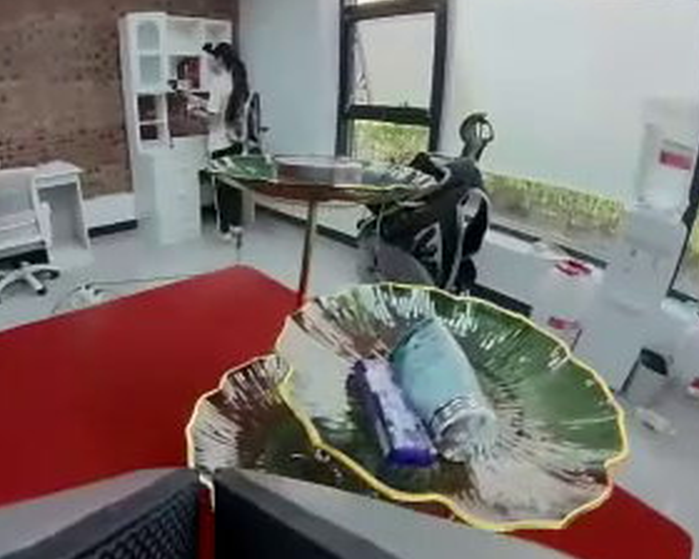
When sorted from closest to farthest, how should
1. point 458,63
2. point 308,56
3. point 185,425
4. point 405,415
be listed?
point 405,415, point 185,425, point 458,63, point 308,56

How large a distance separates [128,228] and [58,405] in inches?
129.93

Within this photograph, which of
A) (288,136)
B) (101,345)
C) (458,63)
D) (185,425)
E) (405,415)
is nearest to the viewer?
(405,415)

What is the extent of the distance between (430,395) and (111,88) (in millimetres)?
3524

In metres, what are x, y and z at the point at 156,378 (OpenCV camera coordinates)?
(-0.236, 0.128, 0.422)

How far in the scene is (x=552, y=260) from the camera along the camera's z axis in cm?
231.0

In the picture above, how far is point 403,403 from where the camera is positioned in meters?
0.206

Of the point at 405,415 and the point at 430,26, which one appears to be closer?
the point at 405,415

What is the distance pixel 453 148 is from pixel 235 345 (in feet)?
8.833

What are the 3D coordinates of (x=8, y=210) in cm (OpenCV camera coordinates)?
(-196.0, -43.6, 160.3)

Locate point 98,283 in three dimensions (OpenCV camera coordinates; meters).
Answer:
(-1.633, 0.023, 2.118)

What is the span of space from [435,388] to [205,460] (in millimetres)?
207

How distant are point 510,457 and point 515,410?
47mm

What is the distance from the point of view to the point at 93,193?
2746 mm

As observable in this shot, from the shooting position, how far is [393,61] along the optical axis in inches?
114.21

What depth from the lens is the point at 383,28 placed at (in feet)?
9.342

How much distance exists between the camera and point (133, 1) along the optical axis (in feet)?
8.016

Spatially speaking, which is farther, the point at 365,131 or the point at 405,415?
the point at 365,131

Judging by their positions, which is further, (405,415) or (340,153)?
(340,153)

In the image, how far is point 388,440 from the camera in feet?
0.588

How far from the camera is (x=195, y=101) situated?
9.921ft

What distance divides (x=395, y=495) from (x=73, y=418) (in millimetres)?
380

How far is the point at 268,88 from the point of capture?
10.856ft
